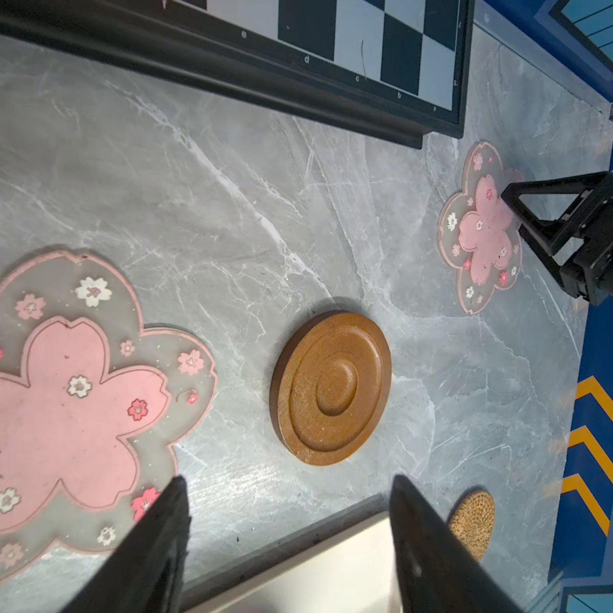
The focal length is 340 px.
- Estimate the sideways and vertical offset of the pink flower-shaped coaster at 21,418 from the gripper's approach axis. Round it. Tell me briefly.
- Go 13 centimetres left and 3 centimetres down.
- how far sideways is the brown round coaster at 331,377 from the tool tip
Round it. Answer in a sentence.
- The lateral shift required before the jaws line up with the brown round coaster at 331,377 is 3 centimetres right.
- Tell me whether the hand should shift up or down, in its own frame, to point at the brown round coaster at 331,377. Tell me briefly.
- Go down.
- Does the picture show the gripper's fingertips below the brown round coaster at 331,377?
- Yes.
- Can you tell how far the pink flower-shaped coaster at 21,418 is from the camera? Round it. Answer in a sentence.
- The pink flower-shaped coaster at 21,418 is at a depth of 16 centimetres.
